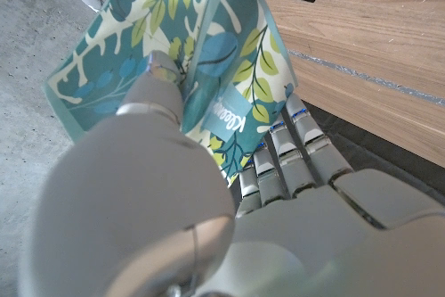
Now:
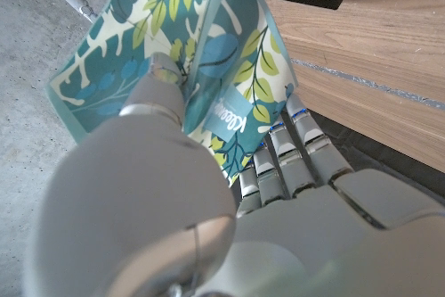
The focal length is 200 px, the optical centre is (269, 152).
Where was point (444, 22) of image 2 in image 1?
[411, 15]
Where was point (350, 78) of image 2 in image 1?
[333, 67]
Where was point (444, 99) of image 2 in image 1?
[415, 86]
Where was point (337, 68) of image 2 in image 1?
[321, 56]
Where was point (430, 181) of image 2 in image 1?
[406, 163]
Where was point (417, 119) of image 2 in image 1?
[394, 105]
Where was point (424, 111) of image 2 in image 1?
[399, 97]
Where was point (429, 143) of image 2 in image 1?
[405, 127]
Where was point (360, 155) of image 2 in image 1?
[344, 141]
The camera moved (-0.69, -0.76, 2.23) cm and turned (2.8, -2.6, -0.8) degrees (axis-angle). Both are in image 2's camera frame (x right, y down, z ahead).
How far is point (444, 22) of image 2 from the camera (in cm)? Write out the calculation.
In image 1: (411, 15)
Lens distortion: small, but non-square pixels can throw off triangulation
Depth by eye ≈ 22.5 cm
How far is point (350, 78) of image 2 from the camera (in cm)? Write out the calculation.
In image 1: (333, 67)
Lens distortion: small, but non-square pixels can throw off triangulation
Depth by eye ≈ 43.1 cm
